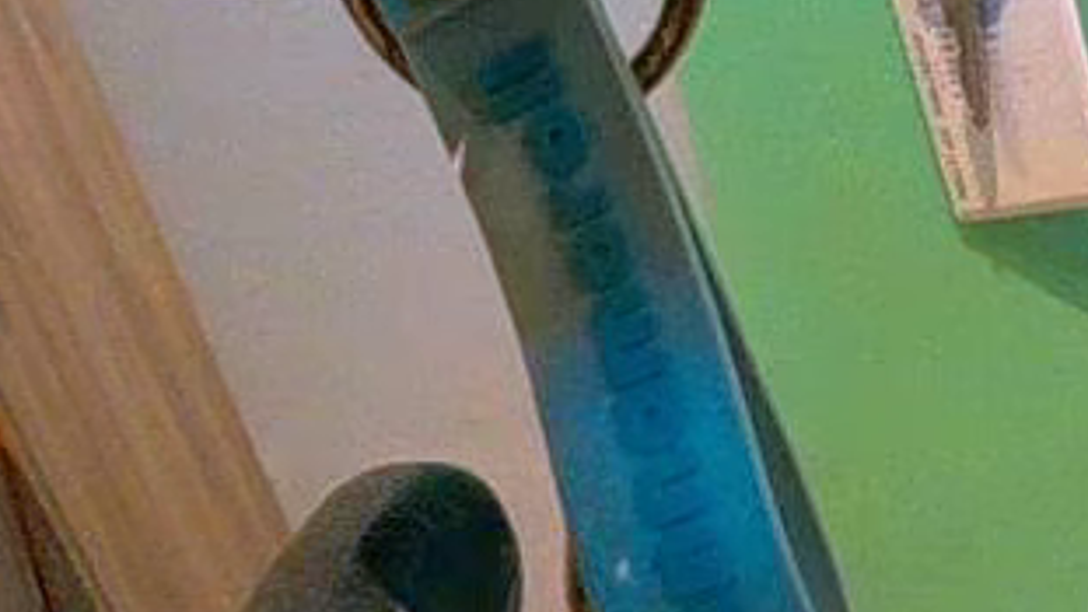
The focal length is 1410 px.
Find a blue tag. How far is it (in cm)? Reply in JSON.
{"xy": [704, 564], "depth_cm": 10.1}
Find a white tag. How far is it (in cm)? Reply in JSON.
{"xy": [1040, 159], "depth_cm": 34.4}
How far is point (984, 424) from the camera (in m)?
0.40
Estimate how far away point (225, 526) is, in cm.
93.3
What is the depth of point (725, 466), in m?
0.10
